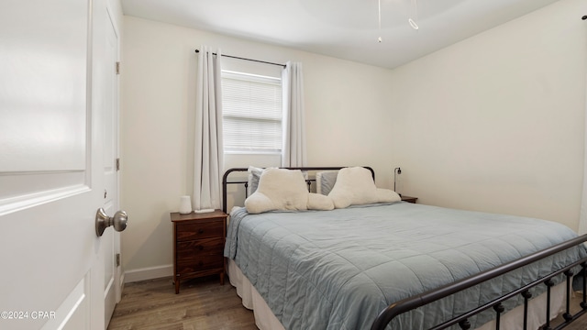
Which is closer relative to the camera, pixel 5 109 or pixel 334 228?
pixel 5 109

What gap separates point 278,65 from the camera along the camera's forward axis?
10.7ft

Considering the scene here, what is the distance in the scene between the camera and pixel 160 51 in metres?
2.74

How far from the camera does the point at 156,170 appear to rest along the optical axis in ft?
8.85

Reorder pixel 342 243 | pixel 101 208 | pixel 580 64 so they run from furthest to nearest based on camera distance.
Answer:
pixel 580 64
pixel 342 243
pixel 101 208

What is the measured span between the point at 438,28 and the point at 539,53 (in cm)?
95

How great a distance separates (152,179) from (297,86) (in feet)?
6.47

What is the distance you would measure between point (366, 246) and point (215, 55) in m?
2.56

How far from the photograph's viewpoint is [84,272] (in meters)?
0.57

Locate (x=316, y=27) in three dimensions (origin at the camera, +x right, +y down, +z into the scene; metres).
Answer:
(0.26, -1.51, 2.85)

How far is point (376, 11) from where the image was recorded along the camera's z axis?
2551 mm

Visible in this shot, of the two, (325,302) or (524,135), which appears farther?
(524,135)

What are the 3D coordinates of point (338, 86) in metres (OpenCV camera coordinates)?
(0.65, -1.12, 3.72)

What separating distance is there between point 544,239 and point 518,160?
1409 millimetres

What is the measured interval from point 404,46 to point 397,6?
3.12 feet

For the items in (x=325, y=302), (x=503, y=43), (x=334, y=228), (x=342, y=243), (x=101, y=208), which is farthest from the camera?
(x=503, y=43)

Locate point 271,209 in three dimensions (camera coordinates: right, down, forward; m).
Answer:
(-0.21, 0.41, 2.40)

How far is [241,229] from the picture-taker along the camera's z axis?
2234mm

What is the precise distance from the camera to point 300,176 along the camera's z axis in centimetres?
278

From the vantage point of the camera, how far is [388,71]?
414 centimetres

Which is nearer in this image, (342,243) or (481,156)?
(342,243)

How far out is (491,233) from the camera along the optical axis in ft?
5.28

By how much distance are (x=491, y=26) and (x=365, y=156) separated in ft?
6.74
